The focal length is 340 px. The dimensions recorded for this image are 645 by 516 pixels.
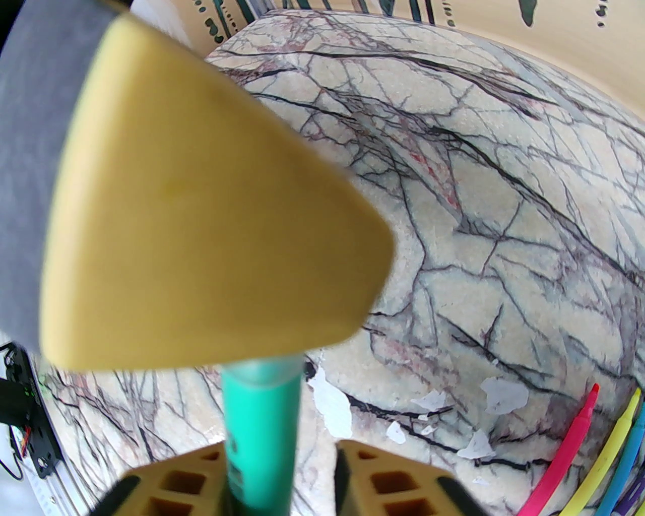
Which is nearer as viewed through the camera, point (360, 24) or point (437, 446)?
point (437, 446)

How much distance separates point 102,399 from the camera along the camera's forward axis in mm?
271

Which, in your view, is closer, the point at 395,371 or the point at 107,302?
the point at 107,302

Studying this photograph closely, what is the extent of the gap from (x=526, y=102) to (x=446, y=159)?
134mm

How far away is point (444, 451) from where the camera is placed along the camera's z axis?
16.6 centimetres

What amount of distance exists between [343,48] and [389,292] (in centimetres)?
33.2

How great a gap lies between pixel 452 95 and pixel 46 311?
0.357 m

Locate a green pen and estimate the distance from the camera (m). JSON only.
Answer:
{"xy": [259, 433], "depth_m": 0.052}

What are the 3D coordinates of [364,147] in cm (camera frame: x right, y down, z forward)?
(6.6, -10.1, 28.6)

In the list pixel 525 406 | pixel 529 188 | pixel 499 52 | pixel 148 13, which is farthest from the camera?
pixel 148 13

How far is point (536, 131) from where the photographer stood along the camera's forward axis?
0.751 feet

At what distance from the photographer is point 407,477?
62mm

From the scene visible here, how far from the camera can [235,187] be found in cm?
2.8

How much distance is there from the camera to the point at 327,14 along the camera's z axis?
43.6cm

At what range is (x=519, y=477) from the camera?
136 mm

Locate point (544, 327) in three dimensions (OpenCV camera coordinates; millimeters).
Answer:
(170, 44, 172)

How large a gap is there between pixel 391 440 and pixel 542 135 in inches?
11.30

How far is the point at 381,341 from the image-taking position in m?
0.213
